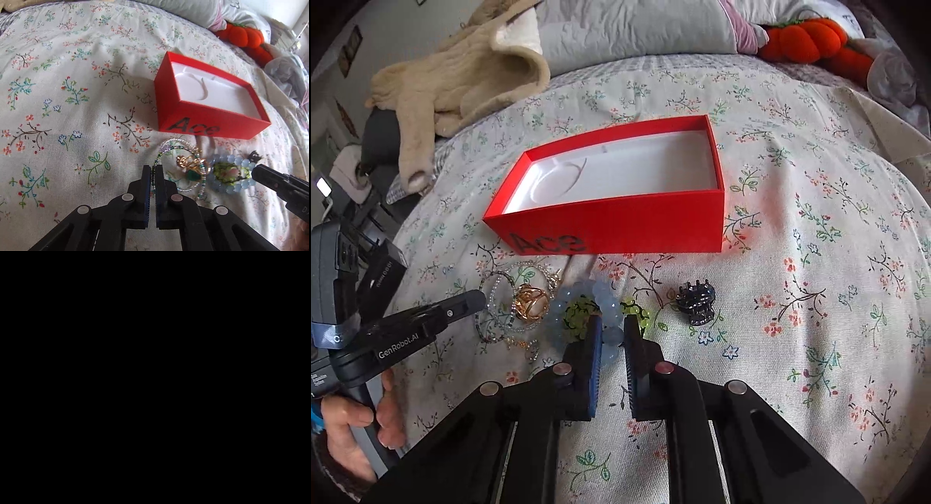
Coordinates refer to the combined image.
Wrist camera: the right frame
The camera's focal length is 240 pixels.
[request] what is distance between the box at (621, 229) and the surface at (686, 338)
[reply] 7.9 cm.
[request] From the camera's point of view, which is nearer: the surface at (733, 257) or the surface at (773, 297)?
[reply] The surface at (773, 297).
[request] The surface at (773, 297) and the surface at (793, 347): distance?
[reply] 3.5 cm.
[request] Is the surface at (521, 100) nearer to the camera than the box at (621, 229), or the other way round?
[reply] The box at (621, 229).
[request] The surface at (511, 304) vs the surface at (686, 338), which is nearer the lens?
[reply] The surface at (686, 338).
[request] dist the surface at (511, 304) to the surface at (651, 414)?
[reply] 16.0 cm.
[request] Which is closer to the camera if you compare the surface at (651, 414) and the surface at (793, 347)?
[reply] The surface at (651, 414).
